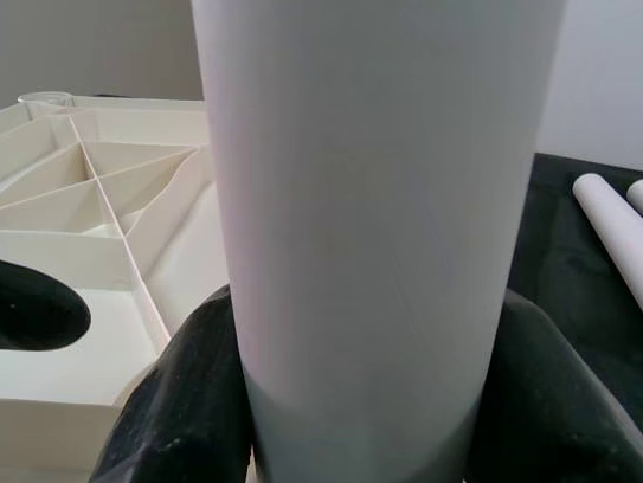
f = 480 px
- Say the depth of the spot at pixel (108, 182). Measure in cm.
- 31.5 centimeters
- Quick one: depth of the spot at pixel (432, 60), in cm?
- 4.8 centimeters
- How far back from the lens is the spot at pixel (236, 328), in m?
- 0.064 meters
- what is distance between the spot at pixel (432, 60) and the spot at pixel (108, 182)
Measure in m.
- 0.309 meters
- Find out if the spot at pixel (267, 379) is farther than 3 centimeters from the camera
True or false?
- true
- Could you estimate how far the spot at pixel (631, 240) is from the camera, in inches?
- 10.2 inches
